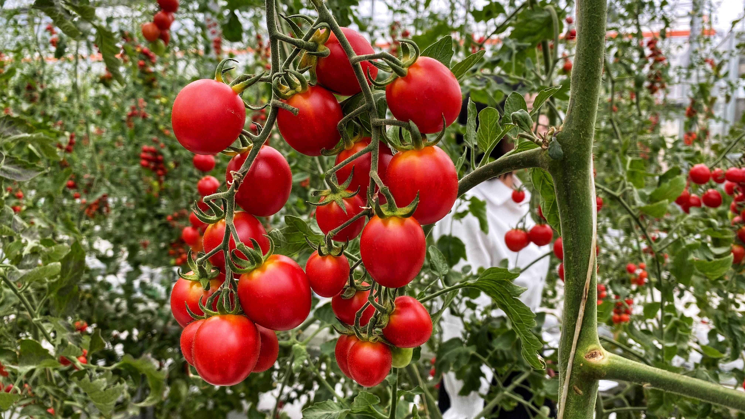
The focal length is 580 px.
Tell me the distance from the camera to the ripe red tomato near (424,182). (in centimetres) 22.9 centimetres
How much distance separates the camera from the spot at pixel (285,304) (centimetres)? 24.6 centimetres
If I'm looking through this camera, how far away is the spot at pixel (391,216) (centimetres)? 23.0 centimetres
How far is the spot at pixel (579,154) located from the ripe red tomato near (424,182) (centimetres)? 7.5 centimetres
